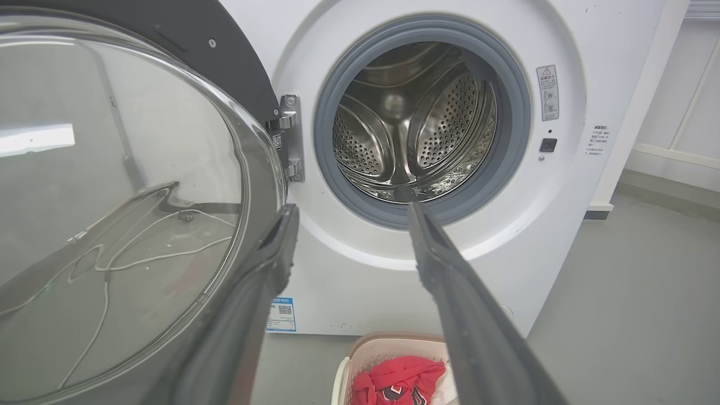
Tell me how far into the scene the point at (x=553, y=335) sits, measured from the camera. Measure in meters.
0.692 m or so.
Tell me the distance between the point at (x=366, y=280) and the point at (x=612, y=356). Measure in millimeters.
624 mm
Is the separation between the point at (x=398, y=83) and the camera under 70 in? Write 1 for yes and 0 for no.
1
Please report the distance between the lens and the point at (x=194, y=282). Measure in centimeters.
Looks like 31.5 cm.
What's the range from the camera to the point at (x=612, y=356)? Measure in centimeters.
Somewhere near 63.7 cm.
